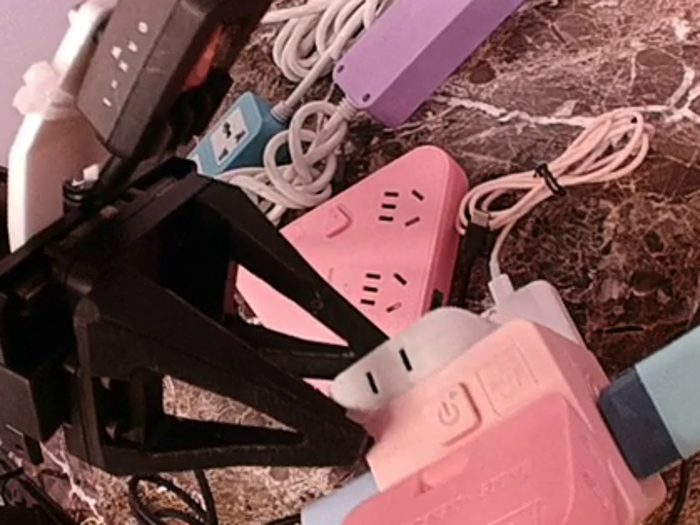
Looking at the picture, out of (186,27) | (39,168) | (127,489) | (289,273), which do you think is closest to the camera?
(186,27)

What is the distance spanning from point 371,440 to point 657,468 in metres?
0.075

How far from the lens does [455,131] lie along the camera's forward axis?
1.017ft

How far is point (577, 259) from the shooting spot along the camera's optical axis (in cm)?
24.6

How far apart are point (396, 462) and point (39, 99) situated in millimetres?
126

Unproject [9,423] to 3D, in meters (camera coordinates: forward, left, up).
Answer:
(0.137, 0.096, -0.044)

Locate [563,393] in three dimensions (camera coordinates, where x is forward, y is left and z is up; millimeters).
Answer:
(119, -48, -29)

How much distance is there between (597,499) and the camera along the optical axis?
0.081 meters

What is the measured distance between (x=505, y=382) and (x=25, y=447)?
133mm

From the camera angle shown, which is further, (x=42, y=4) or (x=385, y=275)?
(x=42, y=4)

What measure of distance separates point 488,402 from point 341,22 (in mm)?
299

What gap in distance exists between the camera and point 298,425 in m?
0.142

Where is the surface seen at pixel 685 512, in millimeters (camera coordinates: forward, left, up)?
(185, -133, -98)

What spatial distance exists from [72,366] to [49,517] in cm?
48.5

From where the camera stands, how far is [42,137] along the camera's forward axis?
0.125m

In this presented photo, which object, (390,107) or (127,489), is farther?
(127,489)

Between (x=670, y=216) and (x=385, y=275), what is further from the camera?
(x=385, y=275)

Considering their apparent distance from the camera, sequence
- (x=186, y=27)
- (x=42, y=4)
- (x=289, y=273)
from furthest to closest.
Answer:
1. (x=42, y=4)
2. (x=289, y=273)
3. (x=186, y=27)

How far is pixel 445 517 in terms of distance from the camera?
0.335ft

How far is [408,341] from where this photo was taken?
0.509 feet

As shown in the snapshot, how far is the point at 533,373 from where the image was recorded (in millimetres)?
128

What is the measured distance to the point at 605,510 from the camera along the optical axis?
81mm

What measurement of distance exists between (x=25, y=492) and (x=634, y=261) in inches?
25.16
